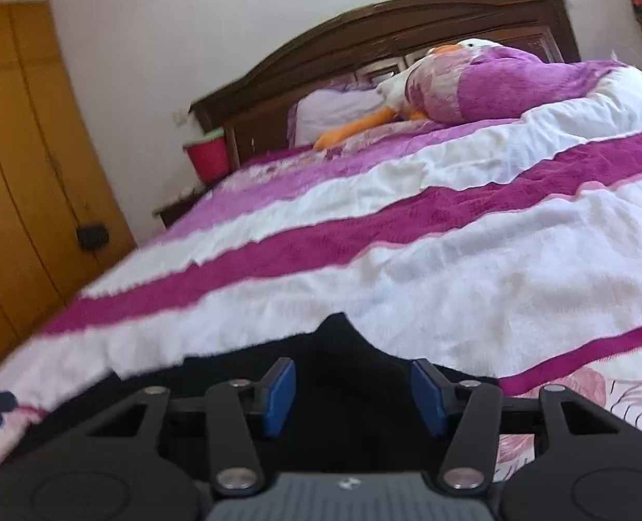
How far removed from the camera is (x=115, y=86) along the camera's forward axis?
2.13m

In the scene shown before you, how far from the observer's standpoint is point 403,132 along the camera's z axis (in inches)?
41.88

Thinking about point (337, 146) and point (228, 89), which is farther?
point (228, 89)

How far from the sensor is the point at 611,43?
138.9cm

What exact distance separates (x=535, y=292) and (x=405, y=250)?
13.2 centimetres

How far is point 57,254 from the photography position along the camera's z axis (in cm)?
194.8

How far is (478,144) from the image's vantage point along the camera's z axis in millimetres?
543

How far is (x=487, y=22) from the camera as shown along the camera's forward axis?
1526 millimetres

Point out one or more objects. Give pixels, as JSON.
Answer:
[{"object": "orange-and-white stuffed duck", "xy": [398, 92]}]

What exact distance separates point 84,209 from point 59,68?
1106 millimetres

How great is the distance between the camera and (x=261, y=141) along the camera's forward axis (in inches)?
76.74

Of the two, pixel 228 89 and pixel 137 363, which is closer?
pixel 137 363

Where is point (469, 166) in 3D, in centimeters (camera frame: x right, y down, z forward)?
(20.9, -13.6, 51.3)

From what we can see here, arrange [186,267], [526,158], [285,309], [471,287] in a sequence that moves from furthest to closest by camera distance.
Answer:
[186,267], [526,158], [285,309], [471,287]

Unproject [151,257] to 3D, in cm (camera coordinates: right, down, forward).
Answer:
(-44.2, -1.1, 94.8)

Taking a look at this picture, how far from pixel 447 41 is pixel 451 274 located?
1.80m

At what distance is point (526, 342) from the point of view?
198 millimetres

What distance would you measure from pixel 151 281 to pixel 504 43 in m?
1.81
